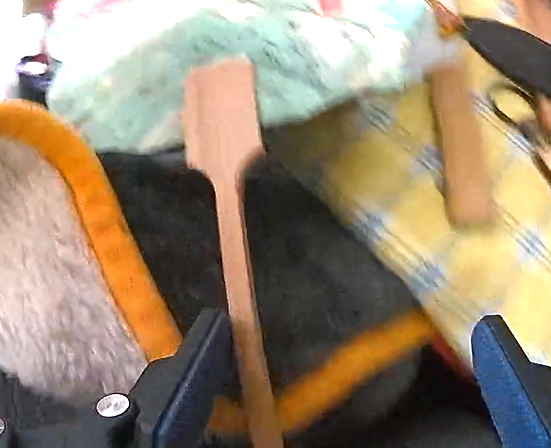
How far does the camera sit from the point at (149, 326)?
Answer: It's 107 millimetres away.
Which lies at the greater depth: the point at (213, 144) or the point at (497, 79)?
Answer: Looks like the point at (497, 79).
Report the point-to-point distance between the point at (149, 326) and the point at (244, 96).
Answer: Best guess: 79 millimetres.
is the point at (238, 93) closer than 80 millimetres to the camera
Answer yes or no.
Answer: no
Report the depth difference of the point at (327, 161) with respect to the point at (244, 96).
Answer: It's 34 millimetres farther away.
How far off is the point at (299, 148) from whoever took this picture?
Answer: Roughly 180 millimetres.
